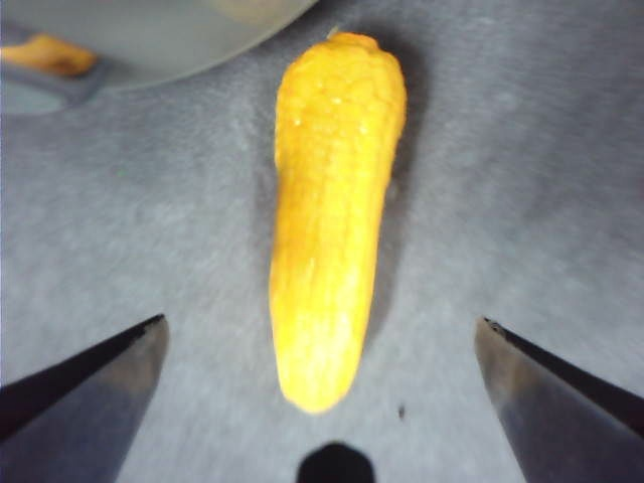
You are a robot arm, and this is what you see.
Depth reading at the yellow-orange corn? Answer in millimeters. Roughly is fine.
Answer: 146 millimeters
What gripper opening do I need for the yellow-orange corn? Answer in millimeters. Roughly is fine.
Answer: 36 millimeters
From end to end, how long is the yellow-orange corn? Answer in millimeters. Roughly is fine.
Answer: 130 millimeters
